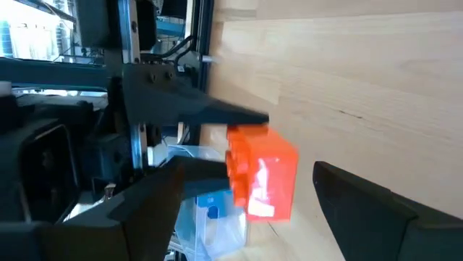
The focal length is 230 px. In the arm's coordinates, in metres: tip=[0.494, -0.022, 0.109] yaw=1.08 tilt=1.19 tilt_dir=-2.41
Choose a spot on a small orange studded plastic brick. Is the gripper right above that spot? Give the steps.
Small orange studded plastic brick: at (261, 156)
Spot straight below the gripper: (403, 154)
Error right in the image ≈ 0.013 m, after correcting for the viewing angle (in raw pixels, the point is left of the landing spot)
Error up in the image ≈ 0.007 m
Image right, in the arm's axes = (cos(yaw), sin(yaw)) = (cos(1.08), sin(1.08)) = (0.471, 0.882)
Image up, in the arm's axes = (-sin(yaw), cos(yaw)) = (-0.882, 0.471)
Move = error right · image right + error up · image up = 0.013 · (0.471, 0.882) + 0.007 · (-0.882, 0.471) = (0.000, 0.015) m
New position = tip + move = (0.494, -0.022) + (0.000, 0.015) = (0.494, -0.007) m
Length of the move = √(0.000² + 0.015²) = 0.015 m
Lined up (within 0.02 m)? 0.015 < 0.02, so yes
